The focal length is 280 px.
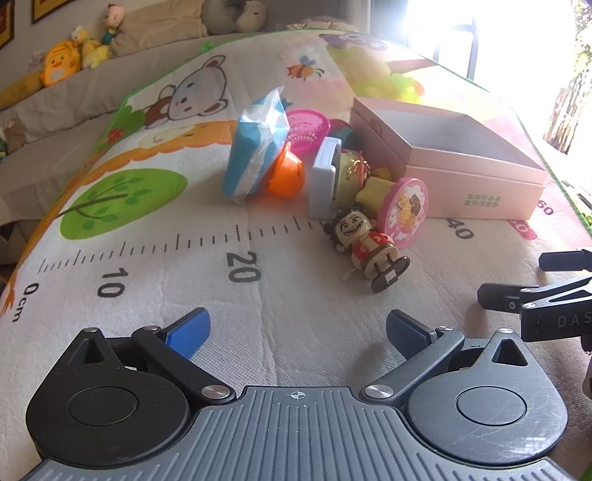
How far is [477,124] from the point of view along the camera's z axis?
32.2 centimetres

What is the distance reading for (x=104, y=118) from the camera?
90.9 cm

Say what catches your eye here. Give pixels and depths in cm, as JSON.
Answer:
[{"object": "play mat", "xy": [148, 281], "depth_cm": 17.4}, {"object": "wooden-looking figurine", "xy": [366, 248], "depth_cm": 17.6}, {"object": "pink plastic basket", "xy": [307, 130], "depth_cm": 32.5}, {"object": "round pink tin", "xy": [405, 211], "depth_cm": 19.1}, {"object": "grey-white case", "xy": [326, 181], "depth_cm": 21.0}]

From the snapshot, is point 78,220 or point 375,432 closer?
point 375,432

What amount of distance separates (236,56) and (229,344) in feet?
2.279

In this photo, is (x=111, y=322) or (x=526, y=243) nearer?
(x=111, y=322)

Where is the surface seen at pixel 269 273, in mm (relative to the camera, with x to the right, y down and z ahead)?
(-18, 21, 187)

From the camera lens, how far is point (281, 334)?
152 millimetres

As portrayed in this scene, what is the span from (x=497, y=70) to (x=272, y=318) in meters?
2.938

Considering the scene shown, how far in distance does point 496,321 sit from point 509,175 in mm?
155

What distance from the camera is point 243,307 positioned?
0.540 feet

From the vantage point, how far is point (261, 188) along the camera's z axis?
0.232 m

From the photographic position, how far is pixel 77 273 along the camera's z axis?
174 millimetres

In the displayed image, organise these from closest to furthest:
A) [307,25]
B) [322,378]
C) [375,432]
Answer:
[375,432] → [322,378] → [307,25]

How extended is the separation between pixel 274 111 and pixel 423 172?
0.493 ft

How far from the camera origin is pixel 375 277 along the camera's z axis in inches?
6.65

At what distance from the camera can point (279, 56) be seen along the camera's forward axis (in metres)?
0.542

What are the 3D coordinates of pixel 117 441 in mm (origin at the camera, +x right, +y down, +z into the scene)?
(-36, 40, 36)
